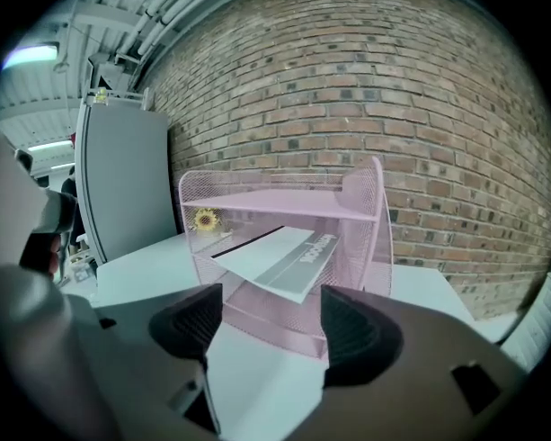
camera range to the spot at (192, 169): 27.2 inches.
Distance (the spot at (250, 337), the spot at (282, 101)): 27.8 inches.
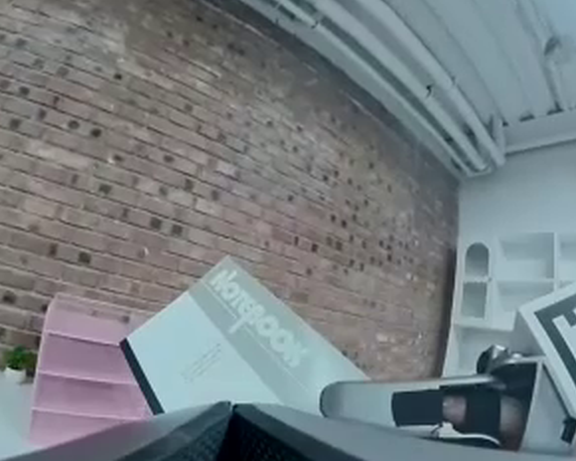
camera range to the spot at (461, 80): 79.7 inches.
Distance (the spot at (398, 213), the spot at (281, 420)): 76.9 inches.
